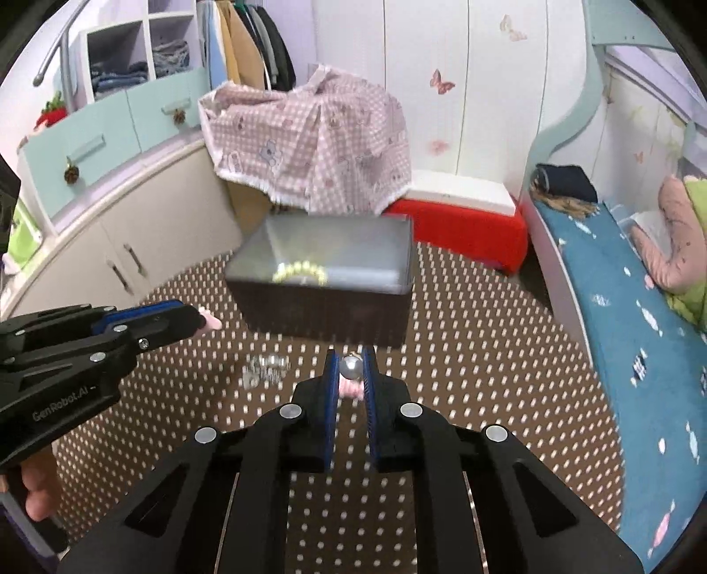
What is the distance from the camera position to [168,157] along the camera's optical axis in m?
0.652

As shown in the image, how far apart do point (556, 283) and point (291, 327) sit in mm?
949

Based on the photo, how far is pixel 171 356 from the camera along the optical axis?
223 mm

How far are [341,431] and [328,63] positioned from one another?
1.520 m

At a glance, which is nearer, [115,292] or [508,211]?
[115,292]

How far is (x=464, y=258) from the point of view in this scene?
293 millimetres

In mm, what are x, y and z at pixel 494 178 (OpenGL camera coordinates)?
(780, 619, -1221)

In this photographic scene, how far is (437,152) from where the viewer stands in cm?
123.4

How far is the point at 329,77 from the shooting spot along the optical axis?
3.223 feet

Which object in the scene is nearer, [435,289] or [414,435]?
[414,435]

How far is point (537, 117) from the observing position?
0.888m

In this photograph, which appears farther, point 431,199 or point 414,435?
point 431,199

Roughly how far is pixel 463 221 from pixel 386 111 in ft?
1.894

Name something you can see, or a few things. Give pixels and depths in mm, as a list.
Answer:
- pearl earring (350, 367): 120 mm

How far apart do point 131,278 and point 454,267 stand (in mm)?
801

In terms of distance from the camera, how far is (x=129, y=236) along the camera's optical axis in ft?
1.863

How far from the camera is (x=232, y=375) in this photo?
8.23 inches

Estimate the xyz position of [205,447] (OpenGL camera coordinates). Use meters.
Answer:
(-0.039, -0.042, -0.059)
